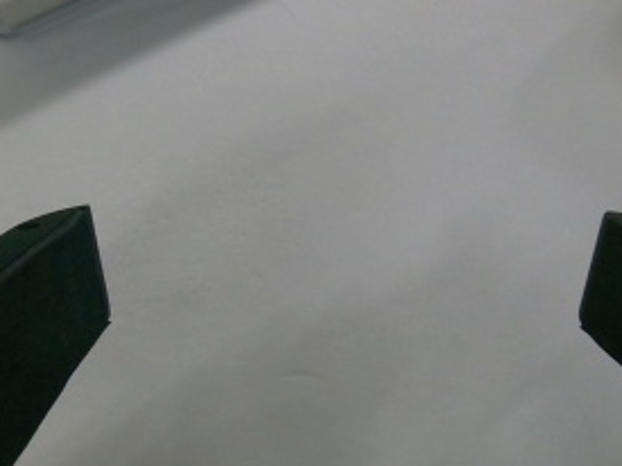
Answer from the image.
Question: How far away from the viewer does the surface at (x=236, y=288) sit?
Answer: 14.4 centimetres

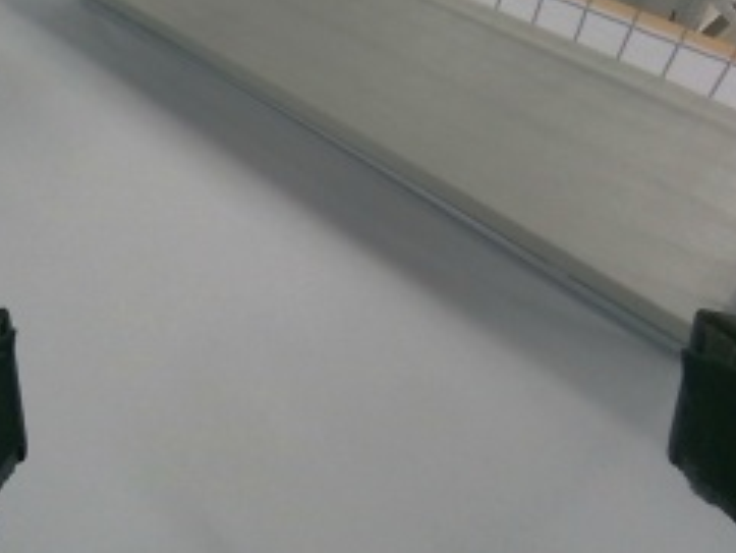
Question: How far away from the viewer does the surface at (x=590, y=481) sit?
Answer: 22.2 centimetres

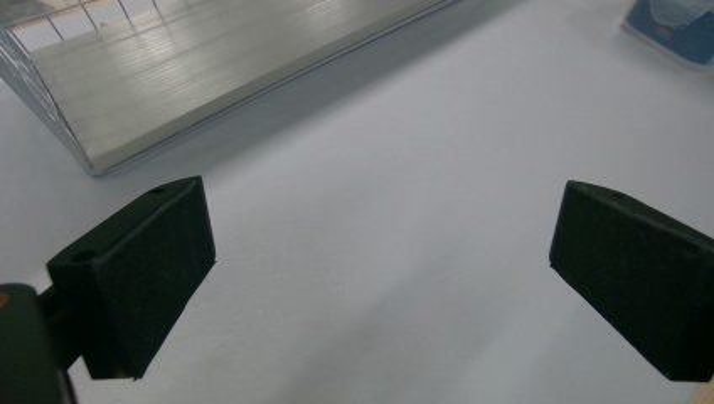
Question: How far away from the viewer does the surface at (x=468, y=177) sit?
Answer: 20.7 centimetres

